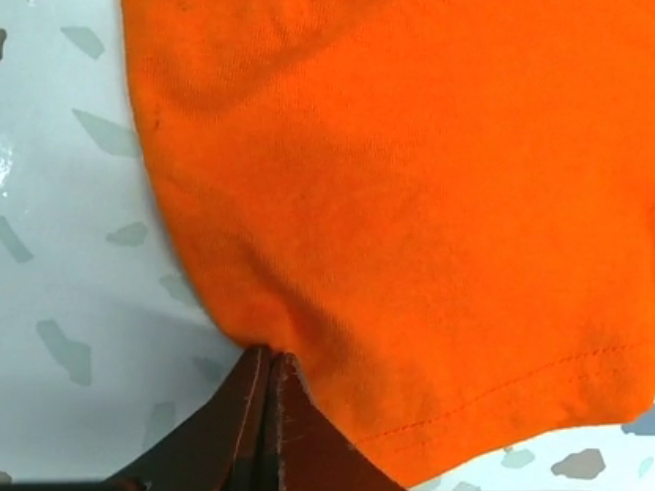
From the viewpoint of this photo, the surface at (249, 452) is 86 millimetres away.
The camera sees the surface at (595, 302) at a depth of 169 millimetres.
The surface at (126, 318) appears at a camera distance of 137 millimetres.
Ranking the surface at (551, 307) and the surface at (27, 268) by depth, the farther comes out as the surface at (551, 307).
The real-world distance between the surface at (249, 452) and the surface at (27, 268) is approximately 71 millimetres.
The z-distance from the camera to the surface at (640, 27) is 152 millimetres.
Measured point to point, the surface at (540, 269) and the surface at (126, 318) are 104 millimetres apart.
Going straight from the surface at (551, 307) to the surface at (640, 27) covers 73 millimetres.
